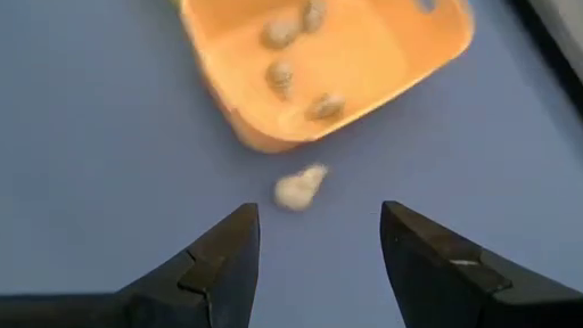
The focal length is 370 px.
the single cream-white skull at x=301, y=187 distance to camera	21.0 centimeters
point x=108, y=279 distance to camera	19.1 centimeters
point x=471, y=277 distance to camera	6.5 centimeters
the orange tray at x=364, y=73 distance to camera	26.0 centimeters
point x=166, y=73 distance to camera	22.7 centimeters
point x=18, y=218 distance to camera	18.7 centimeters
